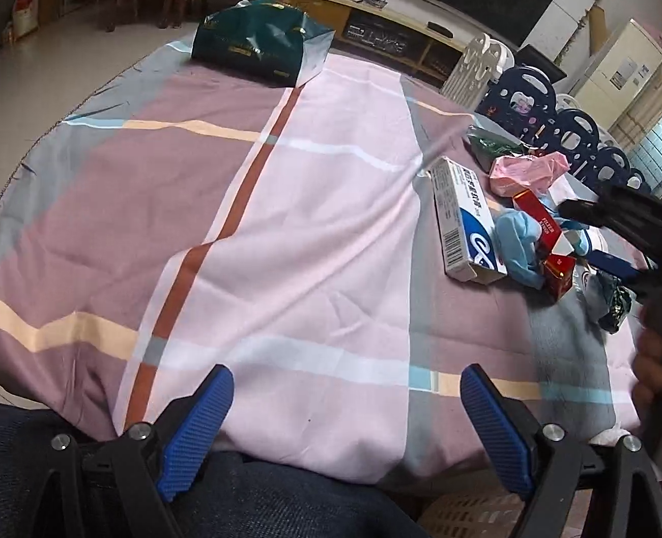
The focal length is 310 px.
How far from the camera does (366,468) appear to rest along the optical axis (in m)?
0.139

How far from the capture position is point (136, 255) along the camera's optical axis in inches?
6.30

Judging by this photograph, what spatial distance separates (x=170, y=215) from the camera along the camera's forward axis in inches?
7.17

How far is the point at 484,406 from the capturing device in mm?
86

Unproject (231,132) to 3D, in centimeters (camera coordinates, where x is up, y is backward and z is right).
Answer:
(11.9, -24.4, -8.7)

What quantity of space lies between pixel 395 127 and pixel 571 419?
35.0 cm

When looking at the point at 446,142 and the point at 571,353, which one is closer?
the point at 571,353

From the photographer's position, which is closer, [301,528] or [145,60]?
[301,528]

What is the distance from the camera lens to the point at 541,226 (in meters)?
0.242

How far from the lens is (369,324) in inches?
7.02

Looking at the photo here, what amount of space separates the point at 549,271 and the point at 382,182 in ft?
0.551

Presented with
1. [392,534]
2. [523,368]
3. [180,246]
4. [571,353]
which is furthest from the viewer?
[571,353]

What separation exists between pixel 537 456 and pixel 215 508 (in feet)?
0.339

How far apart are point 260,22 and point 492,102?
139.5 cm

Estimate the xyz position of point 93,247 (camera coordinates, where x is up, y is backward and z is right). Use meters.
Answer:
(0.015, -0.152, -0.147)

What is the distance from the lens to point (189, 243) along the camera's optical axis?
0.577ft

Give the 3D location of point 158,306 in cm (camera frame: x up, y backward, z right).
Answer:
(-1.7, -13.5, -8.4)

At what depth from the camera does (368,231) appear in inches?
8.38

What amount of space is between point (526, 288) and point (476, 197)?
0.098 m

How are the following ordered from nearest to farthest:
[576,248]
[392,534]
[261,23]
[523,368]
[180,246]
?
[392,534]
[180,246]
[523,368]
[261,23]
[576,248]

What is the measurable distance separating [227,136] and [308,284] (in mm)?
159

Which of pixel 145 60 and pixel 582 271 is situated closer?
pixel 145 60

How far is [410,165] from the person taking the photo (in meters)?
0.275
